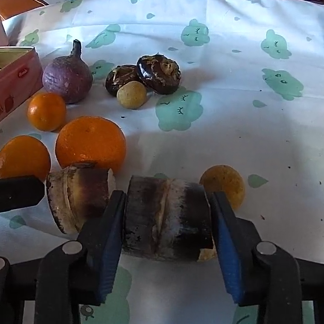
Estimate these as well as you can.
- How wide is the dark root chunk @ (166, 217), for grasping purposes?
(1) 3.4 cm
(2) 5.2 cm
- 1
